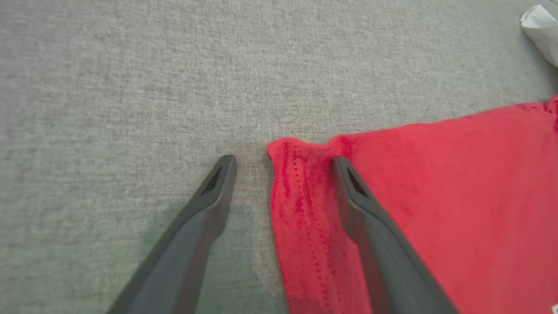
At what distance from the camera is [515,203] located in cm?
13.3

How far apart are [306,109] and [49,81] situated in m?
0.096

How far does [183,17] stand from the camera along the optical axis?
10.1 cm

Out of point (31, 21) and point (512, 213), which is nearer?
point (31, 21)

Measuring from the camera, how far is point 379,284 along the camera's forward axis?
0.064 m

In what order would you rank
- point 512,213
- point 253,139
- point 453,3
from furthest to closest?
1. point 453,3
2. point 512,213
3. point 253,139

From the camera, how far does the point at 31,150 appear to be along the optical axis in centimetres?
7.4

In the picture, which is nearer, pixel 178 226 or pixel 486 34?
pixel 178 226

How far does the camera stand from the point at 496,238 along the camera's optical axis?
0.400 ft

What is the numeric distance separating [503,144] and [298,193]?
13.2cm

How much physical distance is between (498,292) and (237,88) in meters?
0.153

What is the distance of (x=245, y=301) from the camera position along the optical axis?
8.5cm

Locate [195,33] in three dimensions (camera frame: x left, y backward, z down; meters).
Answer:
(0.035, -0.101, -0.052)

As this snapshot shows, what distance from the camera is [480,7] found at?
18.8 centimetres

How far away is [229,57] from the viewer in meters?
0.104

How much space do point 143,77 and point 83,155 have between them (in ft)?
0.113

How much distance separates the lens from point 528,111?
0.158 meters

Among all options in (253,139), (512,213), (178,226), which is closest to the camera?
(178,226)

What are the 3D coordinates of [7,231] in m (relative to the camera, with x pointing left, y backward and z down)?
(0.080, -0.068, 0.022)

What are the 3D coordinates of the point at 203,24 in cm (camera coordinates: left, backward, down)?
(3.2, -10.3, -5.7)

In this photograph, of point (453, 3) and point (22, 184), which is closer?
point (22, 184)

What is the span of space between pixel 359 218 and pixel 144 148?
7.5cm
